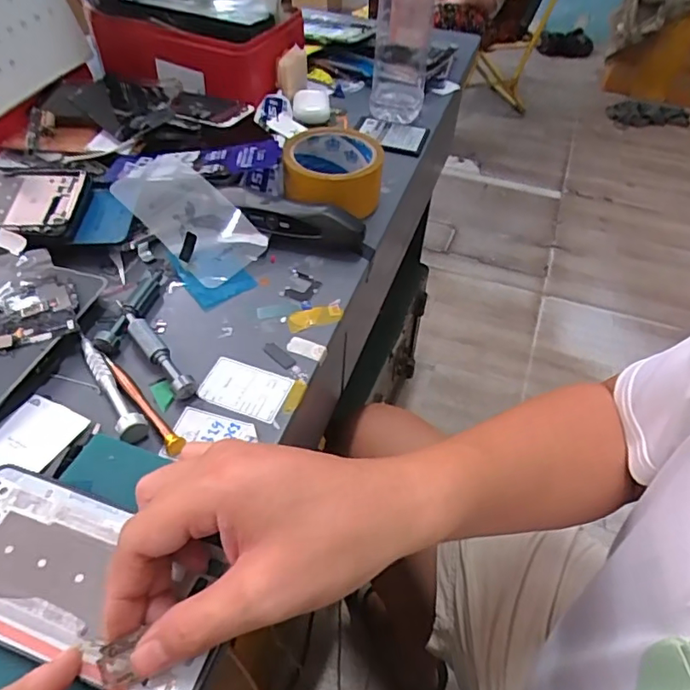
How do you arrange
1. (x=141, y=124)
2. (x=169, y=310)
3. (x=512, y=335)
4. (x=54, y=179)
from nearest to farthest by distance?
(x=169, y=310)
(x=54, y=179)
(x=141, y=124)
(x=512, y=335)

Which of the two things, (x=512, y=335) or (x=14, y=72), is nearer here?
(x=14, y=72)

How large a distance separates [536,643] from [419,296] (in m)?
0.705

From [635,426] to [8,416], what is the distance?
416 mm

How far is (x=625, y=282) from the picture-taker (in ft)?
5.190

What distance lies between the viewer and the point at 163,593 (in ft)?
0.840

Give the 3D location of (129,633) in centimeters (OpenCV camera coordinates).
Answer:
(-9.6, 12.8, 24.0)

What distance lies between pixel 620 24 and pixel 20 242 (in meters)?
2.461

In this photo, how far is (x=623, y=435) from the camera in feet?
1.224

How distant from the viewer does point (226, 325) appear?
42.1 cm

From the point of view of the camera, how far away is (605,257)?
1.662 m

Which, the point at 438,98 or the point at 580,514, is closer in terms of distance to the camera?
the point at 580,514

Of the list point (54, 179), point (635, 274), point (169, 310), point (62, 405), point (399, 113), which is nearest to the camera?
point (62, 405)

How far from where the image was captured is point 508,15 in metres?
1.809

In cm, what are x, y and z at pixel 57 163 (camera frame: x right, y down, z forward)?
(-29.3, -18.4, 54.9)

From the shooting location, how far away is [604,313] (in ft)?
4.871

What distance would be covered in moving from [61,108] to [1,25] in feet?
0.299

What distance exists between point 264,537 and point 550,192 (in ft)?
6.260

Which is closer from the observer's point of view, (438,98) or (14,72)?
(14,72)

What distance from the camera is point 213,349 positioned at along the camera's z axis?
0.402m

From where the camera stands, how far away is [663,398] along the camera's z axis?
0.337 m

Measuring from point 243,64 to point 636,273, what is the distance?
4.600 ft

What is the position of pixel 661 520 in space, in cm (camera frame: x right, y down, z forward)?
(17.0, 9.4, 28.9)
